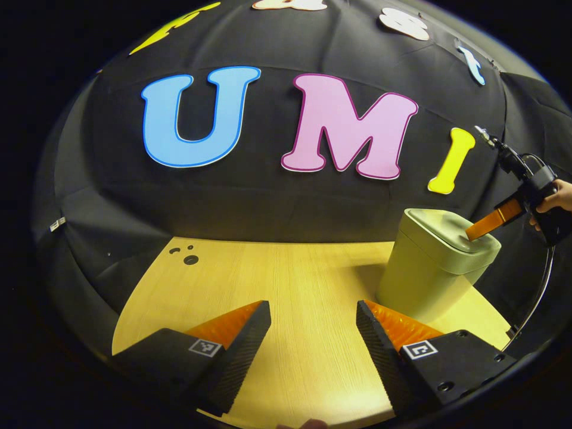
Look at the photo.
The wooden table near (301,280) is at a depth of 50.4 centimeters.
The pale green plastic bin near (432,269) and the wooden table near (301,280) sit about 34.7 centimeters from each other.
The estimated depth of the pale green plastic bin near (432,269) from the camera is 25.1 centimeters.
The direct distance between the spot at (369,180) and the spot at (246,180) works out to 34.5 centimeters.
The segment joining the spot at (404,330) and the spot at (370,134) has a length of 50.2 centimeters.
From the lens, the spot at (467,147) is about 41.1 centimeters away.
The spot at (370,134) is at a depth of 43.1 centimeters.
The photo places the spot at (369,180) at a depth of 50.8 centimeters.
